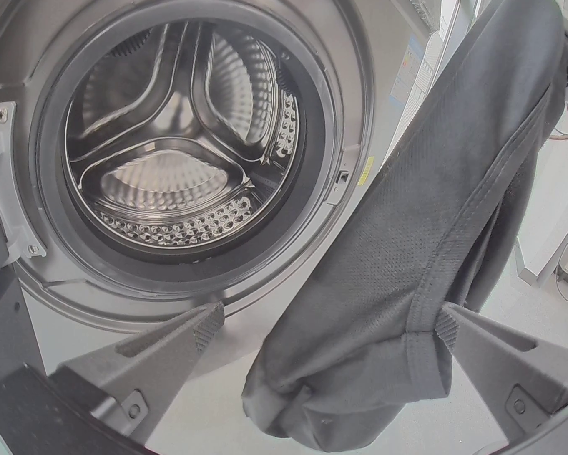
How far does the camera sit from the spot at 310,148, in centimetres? Approximately 28.6 centimetres.
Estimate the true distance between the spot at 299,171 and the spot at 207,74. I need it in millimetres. 283 millimetres
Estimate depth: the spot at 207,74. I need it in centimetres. Looks like 36.1 centimetres.
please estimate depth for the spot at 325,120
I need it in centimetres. I'd say 23.2 centimetres.
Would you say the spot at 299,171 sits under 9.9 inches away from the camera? no
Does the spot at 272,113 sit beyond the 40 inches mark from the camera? no
